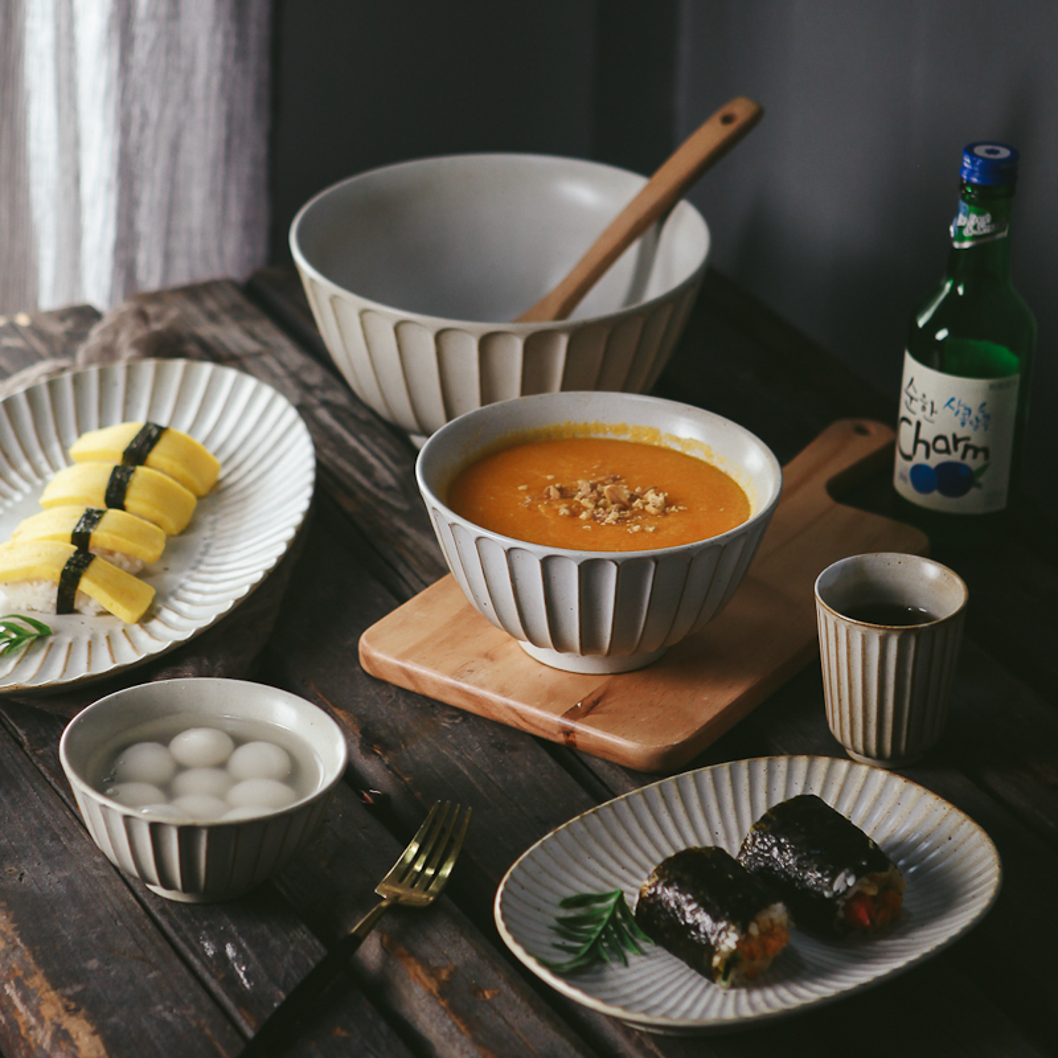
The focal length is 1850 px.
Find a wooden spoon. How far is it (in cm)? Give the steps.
Location: (650, 204)
Edges: (536, 320), (750, 101)
Span in pixels = sqrt((750 - 536)^2 + (320 - 101)^2) = 306 px
Actual span ≈ 17.1 cm
Depth = focal length * actual span / span in pixels = 1850 * 17.1 / 306 = 103.4 cm
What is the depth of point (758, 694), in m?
0.858
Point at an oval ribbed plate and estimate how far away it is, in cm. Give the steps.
Location: (722, 820)
Edges: (496, 915), (996, 860)
Span in pixels = sqrt((996 - 496)^2 + (915 - 860)^2) = 503 px
Actual span ≈ 20.3 cm
Depth = focal length * actual span / span in pixels = 1850 * 20.3 / 503 = 74.7 cm
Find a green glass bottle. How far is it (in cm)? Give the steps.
Location: (968, 369)
Edges: (948, 540), (992, 143)
Span in pixels = sqrt((992 - 948)^2 + (540 - 143)^2) = 399 px
Actual span ≈ 19.7 cm
Depth = focal length * actual span / span in pixels = 1850 * 19.7 / 399 = 91.3 cm
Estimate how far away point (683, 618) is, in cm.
82.8
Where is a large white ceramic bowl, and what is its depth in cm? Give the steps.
Location: (480, 274)
Edges: (306, 282), (698, 282)
Span in pixels = 698 - 306 = 392 px
Actual span ≈ 23.0 cm
Depth = focal length * actual span / span in pixels = 1850 * 23.0 / 392 = 108.5 cm
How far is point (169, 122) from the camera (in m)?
1.322
